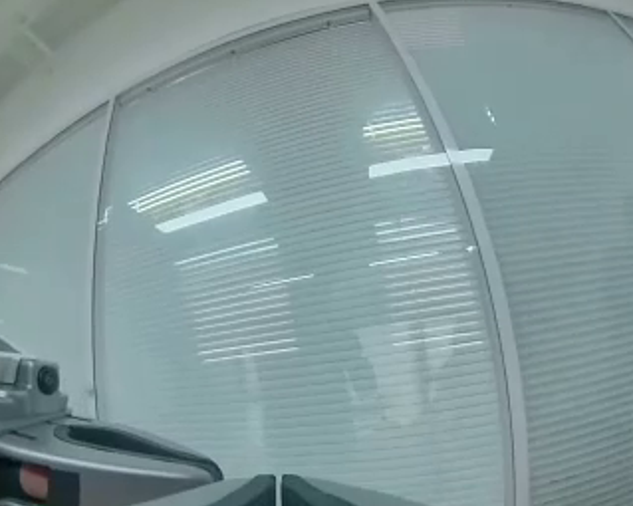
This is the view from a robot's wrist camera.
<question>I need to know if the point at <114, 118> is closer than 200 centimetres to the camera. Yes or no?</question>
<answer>Yes</answer>
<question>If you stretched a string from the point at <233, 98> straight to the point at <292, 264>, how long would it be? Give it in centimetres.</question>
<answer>Around 65.7 centimetres</answer>
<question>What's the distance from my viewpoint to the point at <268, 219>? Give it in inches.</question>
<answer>Around 31.3 inches</answer>
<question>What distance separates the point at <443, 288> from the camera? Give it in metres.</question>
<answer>Around 0.660 metres</answer>
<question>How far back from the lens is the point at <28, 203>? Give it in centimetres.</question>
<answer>Around 105.6 centimetres</answer>
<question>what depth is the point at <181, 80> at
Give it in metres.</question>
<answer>Around 1.097 metres</answer>
